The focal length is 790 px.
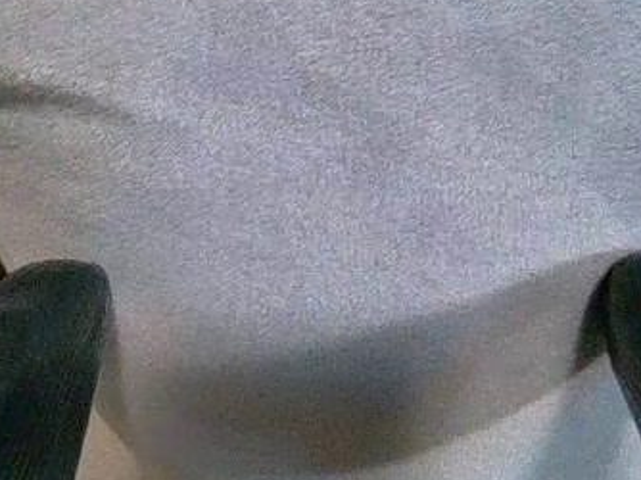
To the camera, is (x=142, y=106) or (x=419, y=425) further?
(x=419, y=425)

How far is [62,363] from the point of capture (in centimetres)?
8.9

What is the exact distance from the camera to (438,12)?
0.088 metres

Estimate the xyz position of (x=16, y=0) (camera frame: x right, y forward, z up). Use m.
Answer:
(-0.033, 0.082, 0.026)

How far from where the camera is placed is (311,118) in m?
0.091

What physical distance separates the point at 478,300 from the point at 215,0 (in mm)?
50

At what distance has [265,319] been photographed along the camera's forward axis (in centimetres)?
10.3

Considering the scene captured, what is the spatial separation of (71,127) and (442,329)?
0.053m

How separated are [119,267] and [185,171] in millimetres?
18

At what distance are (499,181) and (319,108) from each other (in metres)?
0.024

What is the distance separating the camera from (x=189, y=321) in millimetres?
105

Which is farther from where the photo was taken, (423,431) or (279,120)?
(423,431)

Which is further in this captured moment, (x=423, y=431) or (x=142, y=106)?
(x=423, y=431)

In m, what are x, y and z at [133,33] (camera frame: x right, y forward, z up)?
(-0.021, 0.085, 0.023)

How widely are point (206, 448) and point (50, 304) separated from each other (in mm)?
37

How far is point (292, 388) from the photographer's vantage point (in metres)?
0.108

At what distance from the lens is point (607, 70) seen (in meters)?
0.093

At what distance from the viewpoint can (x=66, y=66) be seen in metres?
0.086

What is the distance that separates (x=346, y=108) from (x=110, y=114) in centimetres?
2.7

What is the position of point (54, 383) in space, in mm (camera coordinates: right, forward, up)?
(-30, 86, -16)

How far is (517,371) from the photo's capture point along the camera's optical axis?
0.110m
